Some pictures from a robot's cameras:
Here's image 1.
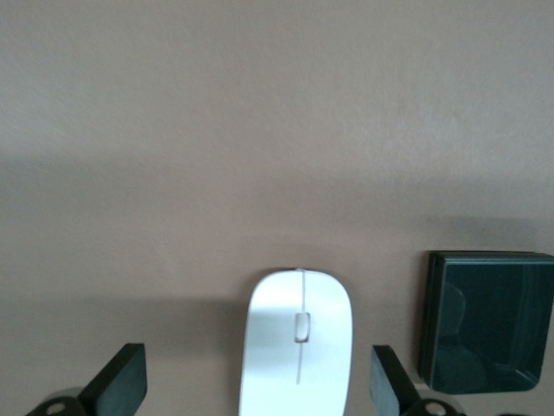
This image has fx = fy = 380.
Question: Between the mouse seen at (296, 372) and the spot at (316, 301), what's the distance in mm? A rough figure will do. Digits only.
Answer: 37

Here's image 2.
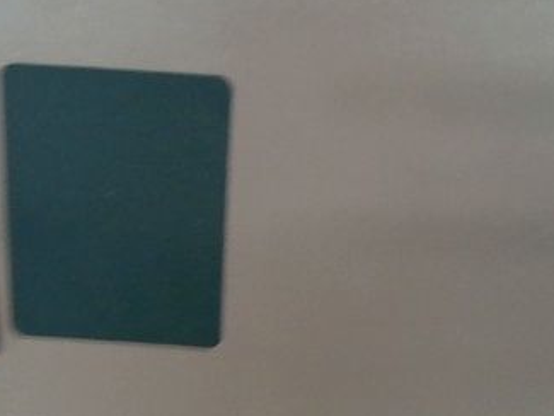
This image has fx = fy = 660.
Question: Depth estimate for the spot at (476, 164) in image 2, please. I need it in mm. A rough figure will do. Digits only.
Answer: 478

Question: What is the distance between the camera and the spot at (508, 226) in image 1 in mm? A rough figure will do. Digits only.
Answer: 221

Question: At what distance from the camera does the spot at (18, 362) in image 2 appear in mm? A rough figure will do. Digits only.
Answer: 516

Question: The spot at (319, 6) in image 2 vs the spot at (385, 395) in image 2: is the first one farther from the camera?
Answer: no

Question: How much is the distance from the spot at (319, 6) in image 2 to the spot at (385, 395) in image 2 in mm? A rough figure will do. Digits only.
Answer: 301

